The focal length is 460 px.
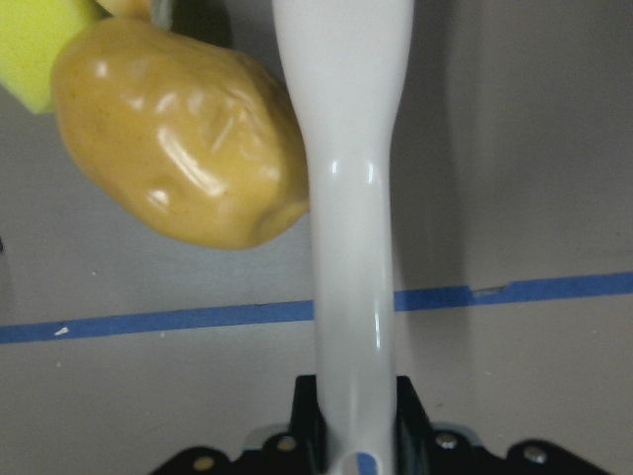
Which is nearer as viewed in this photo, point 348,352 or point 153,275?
point 348,352

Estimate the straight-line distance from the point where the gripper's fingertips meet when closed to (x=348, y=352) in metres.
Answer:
0.042

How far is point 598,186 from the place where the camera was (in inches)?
7.02

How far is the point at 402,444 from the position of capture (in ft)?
0.440

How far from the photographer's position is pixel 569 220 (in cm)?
18.4

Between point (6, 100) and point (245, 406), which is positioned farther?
point (245, 406)

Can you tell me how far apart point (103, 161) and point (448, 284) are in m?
0.141

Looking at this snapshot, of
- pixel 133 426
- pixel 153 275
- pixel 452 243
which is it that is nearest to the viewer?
pixel 452 243

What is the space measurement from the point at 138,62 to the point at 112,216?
94 millimetres

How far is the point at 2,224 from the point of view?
0.697 ft

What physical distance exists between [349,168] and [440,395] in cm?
13.9

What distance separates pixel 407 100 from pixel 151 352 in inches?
6.57

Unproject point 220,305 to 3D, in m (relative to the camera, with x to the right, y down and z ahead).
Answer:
(-0.045, 0.031, 0.213)

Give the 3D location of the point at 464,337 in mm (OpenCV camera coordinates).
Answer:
(65, 44, 205)

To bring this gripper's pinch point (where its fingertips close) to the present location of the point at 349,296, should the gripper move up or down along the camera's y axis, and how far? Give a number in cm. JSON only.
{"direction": "up", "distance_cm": 4.2}

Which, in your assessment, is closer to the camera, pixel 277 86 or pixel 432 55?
pixel 277 86

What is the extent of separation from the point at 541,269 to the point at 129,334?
7.53 inches

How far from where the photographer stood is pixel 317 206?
12.9 centimetres

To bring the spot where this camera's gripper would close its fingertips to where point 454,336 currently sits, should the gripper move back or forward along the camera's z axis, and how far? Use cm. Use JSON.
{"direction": "forward", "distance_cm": 4.5}

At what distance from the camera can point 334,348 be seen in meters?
0.129

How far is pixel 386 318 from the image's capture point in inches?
5.09

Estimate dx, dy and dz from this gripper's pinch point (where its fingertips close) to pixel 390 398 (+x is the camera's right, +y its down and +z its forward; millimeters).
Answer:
(8, -12, -30)

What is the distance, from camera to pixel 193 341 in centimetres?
22.1

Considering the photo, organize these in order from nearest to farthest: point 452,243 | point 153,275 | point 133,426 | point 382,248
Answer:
point 382,248 < point 452,243 < point 153,275 < point 133,426

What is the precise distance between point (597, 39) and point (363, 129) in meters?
0.104

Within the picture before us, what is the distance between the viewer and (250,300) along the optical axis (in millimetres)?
210

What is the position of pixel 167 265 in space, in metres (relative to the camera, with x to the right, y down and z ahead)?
(-0.069, 0.012, 0.210)
